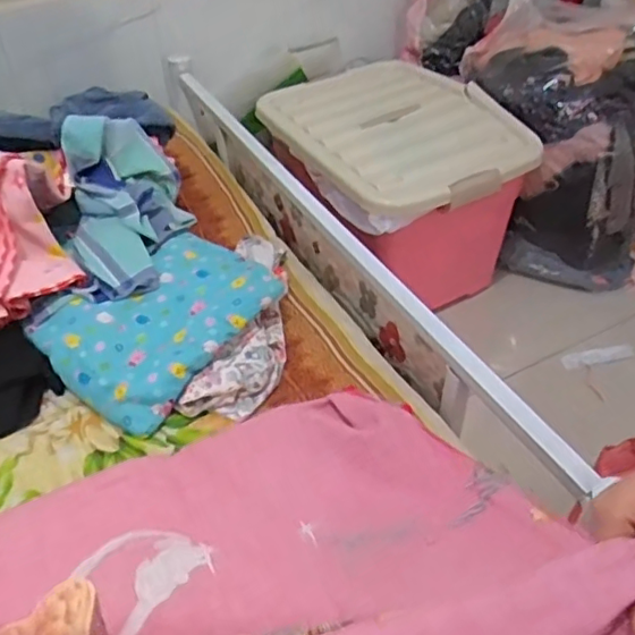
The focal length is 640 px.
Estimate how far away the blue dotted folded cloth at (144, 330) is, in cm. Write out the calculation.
Edge pixels: (227, 248), (81, 401)
Actual size ≈ 27.1 cm
Size in the image = √((227 - 81)² + (401 - 248)²) = 211 px
Distance = focal length · actual size / size in the image = 640 · 27.1 / 211 = 82.2 cm
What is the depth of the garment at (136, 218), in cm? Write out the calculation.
Edge pixels: (125, 119), (125, 297)
Actual size ≈ 25.8 cm
Size in the image = 297 - 119 = 178 px
Distance = focal length · actual size / size in the image = 640 · 25.8 / 178 = 92.8 cm
